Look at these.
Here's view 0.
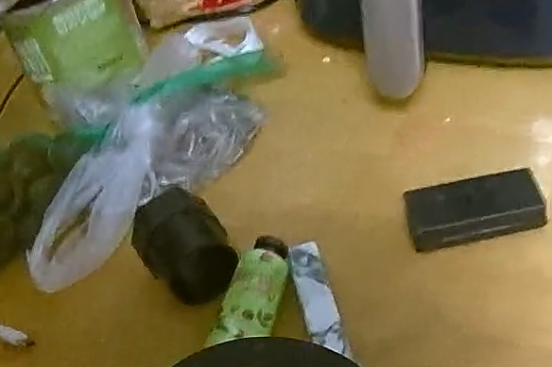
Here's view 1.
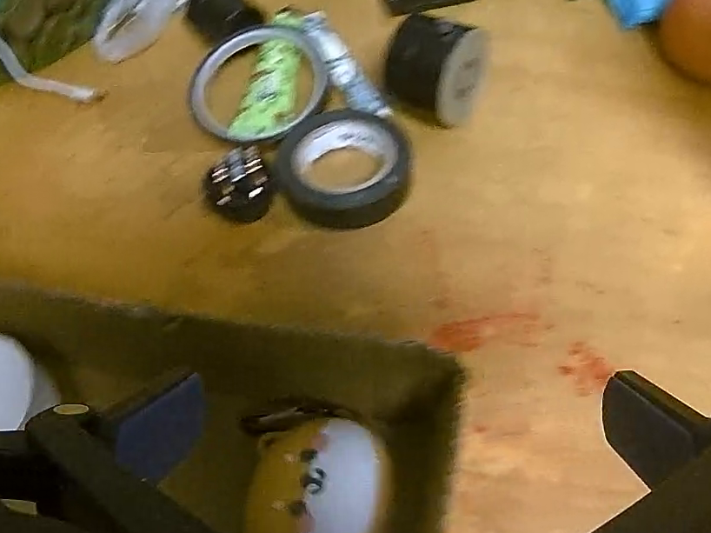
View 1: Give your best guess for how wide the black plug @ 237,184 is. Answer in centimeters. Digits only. 3.7
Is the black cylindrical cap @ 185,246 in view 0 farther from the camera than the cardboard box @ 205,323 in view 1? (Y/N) Y.
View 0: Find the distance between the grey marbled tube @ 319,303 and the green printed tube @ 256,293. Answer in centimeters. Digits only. 3.0
